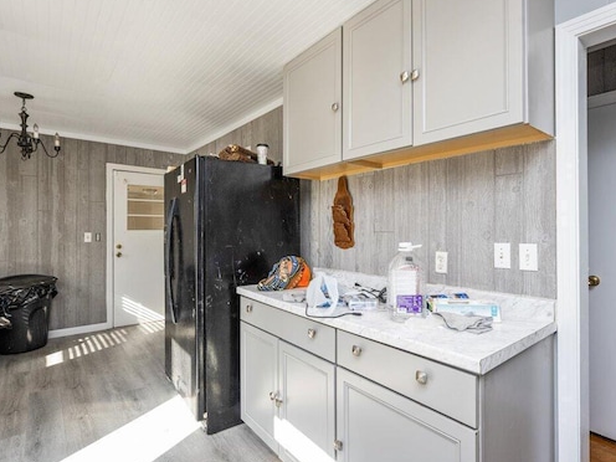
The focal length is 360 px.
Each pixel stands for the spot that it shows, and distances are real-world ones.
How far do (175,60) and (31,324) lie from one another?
316 centimetres

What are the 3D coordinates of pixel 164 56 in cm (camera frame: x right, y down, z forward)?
(-96, -118, 246)

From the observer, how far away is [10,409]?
2629mm

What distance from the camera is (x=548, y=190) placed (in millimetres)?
1440

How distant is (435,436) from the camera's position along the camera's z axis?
1.12 m

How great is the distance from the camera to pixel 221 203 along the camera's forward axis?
7.70 ft

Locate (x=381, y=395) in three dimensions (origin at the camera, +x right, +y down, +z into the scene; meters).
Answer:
(0.27, 0.59, 1.30)

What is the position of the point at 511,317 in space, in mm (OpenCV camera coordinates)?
(874, 370, 1516)

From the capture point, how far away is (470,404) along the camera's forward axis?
103 centimetres

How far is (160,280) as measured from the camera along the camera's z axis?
16.5 ft

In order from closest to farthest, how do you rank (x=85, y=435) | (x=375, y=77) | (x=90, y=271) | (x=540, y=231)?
1. (x=540, y=231)
2. (x=375, y=77)
3. (x=85, y=435)
4. (x=90, y=271)

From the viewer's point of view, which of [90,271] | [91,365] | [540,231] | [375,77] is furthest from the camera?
[90,271]

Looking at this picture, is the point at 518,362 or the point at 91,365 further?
the point at 91,365

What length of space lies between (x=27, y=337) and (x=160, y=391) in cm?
195

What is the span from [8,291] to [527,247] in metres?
4.45

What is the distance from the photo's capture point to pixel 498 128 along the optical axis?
1284mm

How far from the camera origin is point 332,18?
6.43 feet

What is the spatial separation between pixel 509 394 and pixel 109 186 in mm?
4829

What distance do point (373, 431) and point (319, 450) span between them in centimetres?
41

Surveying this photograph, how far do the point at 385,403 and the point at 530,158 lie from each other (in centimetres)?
116

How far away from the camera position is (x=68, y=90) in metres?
3.08

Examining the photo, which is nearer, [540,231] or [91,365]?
[540,231]

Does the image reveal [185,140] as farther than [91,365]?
Yes
